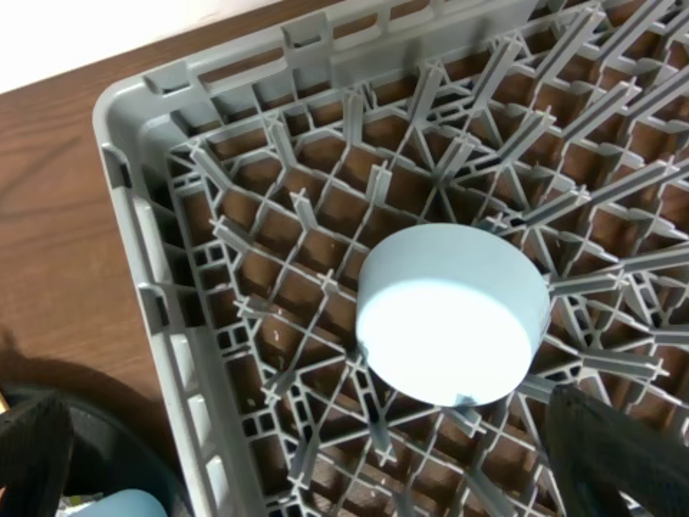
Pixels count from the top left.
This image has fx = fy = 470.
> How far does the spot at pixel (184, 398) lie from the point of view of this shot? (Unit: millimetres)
approximately 269mm
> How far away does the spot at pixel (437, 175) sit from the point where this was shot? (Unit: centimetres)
approximately 36.2cm
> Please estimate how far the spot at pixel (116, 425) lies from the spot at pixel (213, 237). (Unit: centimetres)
approximately 16.2cm
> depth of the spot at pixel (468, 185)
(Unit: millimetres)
approximately 370mm
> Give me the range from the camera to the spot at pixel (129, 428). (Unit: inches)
approximately 13.8in
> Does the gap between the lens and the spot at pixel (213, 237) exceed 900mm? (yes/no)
no
